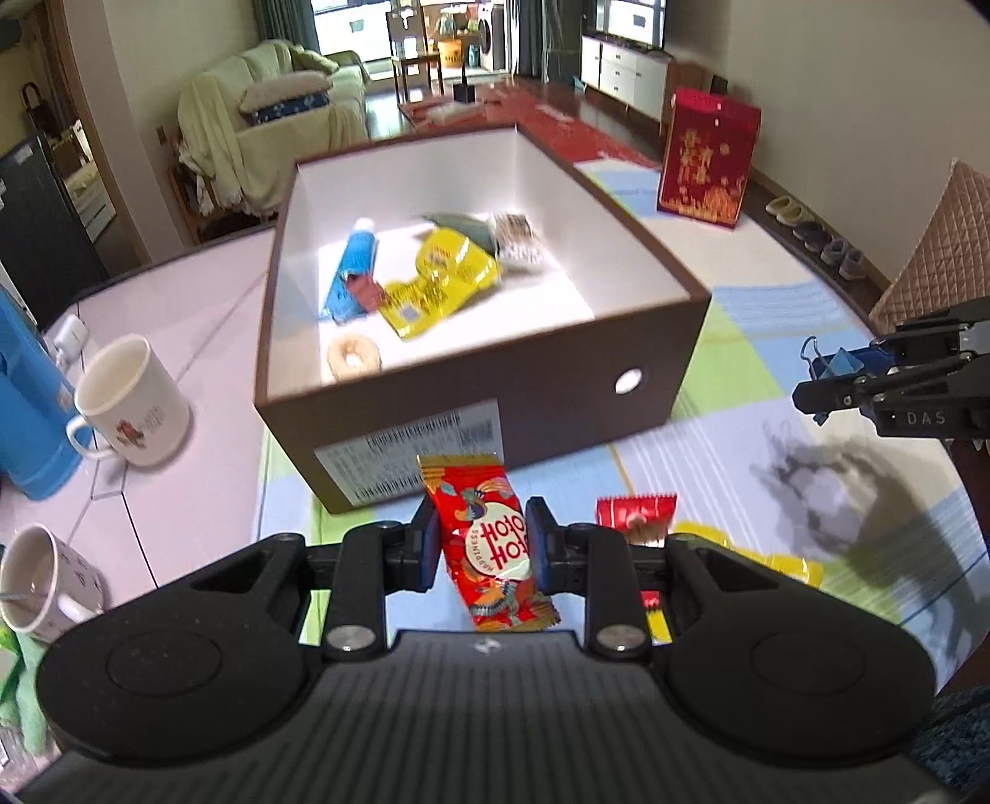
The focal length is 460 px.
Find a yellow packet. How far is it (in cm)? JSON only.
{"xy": [455, 269], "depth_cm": 40.8}
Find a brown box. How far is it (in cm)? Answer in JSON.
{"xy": [520, 372], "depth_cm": 23.1}
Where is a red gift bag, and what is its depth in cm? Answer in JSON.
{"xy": [713, 132], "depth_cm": 42.3}
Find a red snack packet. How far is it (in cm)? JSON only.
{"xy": [482, 526], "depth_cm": 14.4}
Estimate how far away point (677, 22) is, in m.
2.303
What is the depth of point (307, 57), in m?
2.860
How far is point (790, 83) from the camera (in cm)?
169.8
